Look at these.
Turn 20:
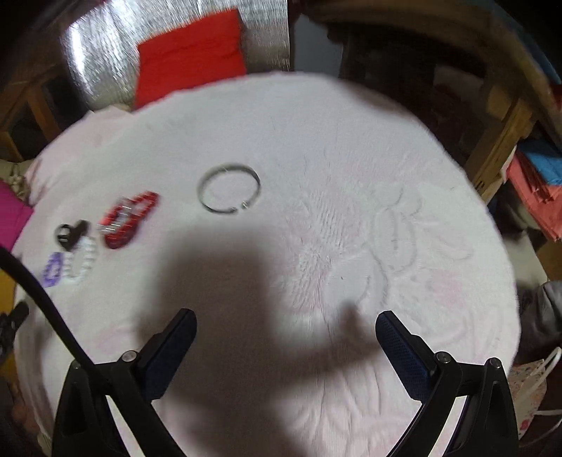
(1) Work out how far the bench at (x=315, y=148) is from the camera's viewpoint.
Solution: 22.8 cm.
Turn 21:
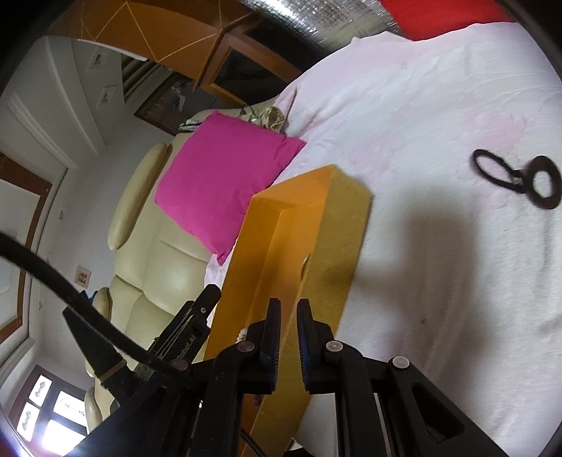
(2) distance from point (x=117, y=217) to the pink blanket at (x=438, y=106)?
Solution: 104.3 cm.
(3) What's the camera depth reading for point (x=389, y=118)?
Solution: 25.7 cm.
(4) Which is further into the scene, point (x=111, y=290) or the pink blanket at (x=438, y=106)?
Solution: Point (x=111, y=290).
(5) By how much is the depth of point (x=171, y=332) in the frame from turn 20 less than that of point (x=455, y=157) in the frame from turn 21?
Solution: 7.2 cm.
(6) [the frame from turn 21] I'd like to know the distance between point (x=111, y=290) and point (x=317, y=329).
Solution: 116.1 cm.
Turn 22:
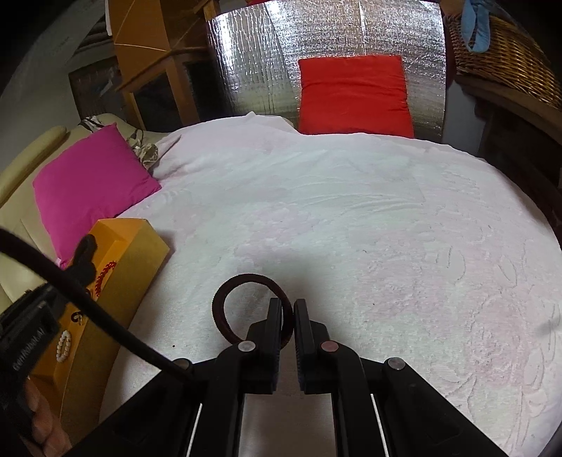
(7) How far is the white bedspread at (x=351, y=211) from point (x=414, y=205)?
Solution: 10.1 cm.
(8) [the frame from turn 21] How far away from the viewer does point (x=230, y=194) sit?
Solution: 51.5 cm.
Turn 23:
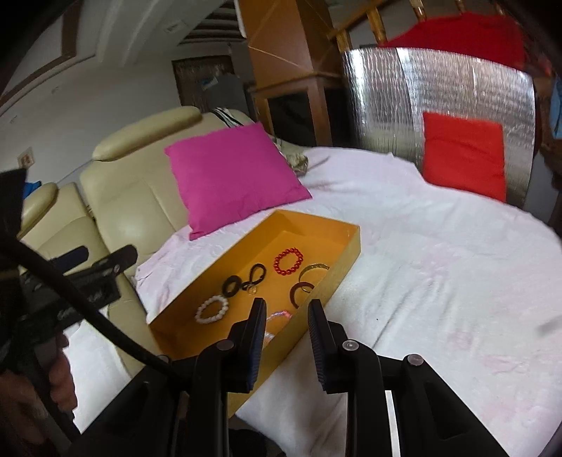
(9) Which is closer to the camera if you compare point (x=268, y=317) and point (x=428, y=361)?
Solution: Point (x=428, y=361).
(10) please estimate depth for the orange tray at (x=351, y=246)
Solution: 34.5 cm.
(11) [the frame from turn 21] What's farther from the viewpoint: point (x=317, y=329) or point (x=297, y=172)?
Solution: Point (x=297, y=172).
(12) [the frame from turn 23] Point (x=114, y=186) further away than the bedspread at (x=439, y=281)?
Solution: Yes.
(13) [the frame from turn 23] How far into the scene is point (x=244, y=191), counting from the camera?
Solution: 61.0 cm.
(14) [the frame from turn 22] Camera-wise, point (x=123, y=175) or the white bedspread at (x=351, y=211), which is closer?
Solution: The white bedspread at (x=351, y=211).
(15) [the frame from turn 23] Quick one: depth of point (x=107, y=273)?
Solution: 10.7 cm.
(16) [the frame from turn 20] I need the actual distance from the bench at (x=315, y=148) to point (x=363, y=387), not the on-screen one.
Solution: 23.5 cm.
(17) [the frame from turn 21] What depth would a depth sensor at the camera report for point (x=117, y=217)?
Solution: 70.0 cm.
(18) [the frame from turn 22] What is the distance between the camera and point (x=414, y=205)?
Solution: 27.1 cm.
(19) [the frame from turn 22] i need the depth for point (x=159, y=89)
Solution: 65.4 cm.
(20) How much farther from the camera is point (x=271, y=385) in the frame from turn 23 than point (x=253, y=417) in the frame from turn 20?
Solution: 14.7 cm.
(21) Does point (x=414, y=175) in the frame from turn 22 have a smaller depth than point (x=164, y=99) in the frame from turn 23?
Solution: Yes.
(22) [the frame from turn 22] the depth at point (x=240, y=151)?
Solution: 52.2 cm.
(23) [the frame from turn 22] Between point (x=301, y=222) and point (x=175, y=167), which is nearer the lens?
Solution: Point (x=301, y=222).
